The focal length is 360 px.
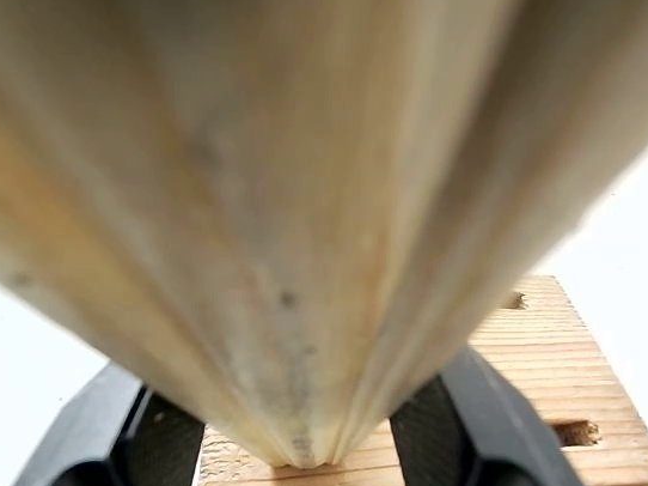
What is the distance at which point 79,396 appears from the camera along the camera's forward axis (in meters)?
0.061

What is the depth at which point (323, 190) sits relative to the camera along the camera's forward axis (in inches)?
1.53

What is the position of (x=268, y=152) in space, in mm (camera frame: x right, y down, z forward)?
(-6, -9, 36)

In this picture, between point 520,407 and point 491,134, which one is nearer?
point 491,134

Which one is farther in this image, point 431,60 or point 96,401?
point 96,401

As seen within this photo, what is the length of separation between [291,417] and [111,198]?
0.168ft

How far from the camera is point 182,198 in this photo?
3.8 centimetres

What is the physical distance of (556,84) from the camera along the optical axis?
0.037m

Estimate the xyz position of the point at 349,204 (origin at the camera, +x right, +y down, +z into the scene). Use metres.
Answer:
(0.003, -0.004, 0.040)

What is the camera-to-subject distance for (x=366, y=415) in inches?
2.83

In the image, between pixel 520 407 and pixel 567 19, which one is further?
pixel 520 407

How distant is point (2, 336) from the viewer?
0.719ft

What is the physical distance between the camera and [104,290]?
4.3 centimetres

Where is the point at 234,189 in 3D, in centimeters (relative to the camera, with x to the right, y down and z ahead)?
(-0.9, -0.5, 3.8)

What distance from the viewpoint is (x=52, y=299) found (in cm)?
4.3

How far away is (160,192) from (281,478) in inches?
4.21

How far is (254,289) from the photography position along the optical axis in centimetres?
4.5

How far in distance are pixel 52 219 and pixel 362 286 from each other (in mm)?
36

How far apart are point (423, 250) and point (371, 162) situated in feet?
0.046
